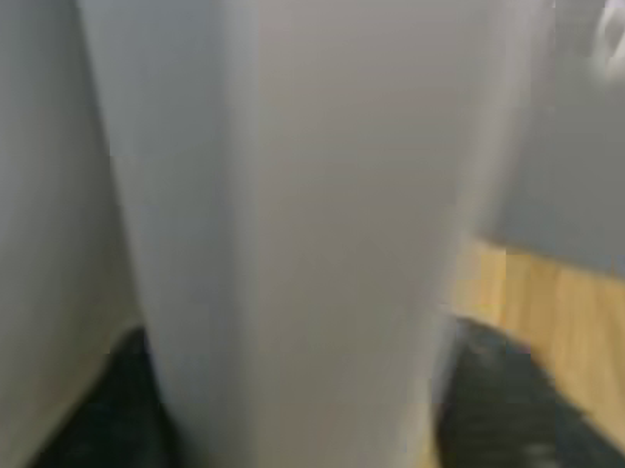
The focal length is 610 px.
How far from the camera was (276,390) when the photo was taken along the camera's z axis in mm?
61

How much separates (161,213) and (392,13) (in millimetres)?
26

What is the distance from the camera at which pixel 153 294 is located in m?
0.063

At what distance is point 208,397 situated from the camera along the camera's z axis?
0.210 feet

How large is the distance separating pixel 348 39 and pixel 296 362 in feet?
0.098

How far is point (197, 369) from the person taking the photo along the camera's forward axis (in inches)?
2.47

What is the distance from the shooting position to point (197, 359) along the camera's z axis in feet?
0.203

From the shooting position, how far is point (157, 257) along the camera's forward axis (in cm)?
5.9

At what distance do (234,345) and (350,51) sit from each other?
2.9 centimetres

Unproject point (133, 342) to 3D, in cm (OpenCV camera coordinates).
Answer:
(-2.3, 1.4, 7.6)

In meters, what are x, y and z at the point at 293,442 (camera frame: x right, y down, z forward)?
(-0.002, 0.023, 0.066)

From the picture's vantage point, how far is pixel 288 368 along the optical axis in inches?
2.35

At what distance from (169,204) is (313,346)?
0.019m

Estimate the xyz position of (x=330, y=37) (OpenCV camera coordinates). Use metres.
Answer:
(0.001, -0.014, 0.046)

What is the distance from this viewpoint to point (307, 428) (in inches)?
2.55

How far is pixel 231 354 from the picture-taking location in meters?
0.059
